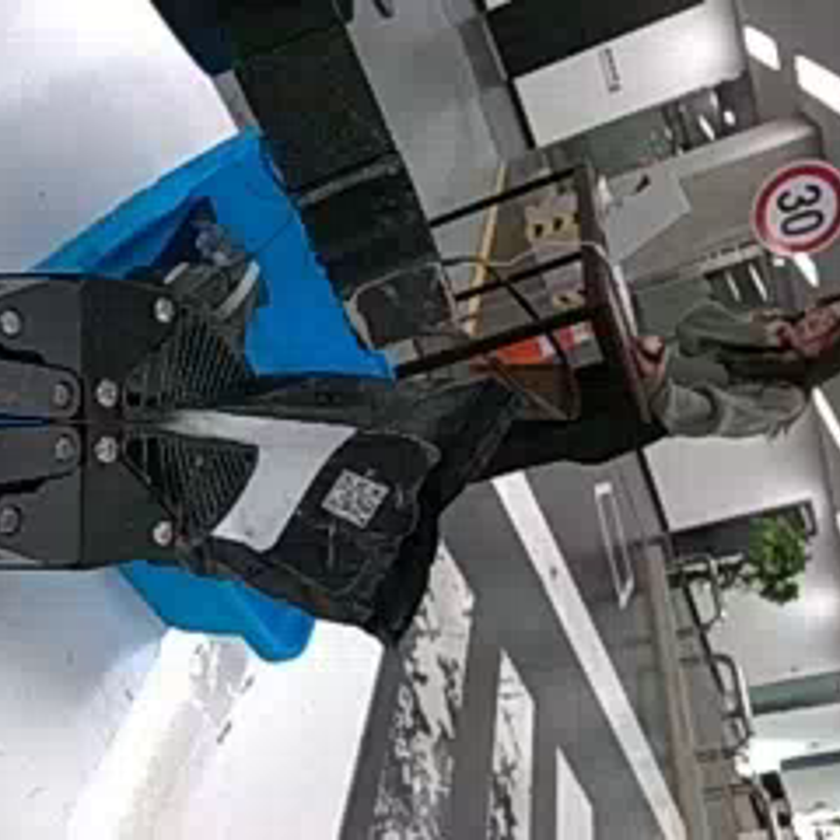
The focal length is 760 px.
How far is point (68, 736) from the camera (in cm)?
35.1
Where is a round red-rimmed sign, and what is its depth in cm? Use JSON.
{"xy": [806, 201], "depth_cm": 345.4}
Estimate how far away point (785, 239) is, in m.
3.558
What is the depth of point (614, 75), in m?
6.745
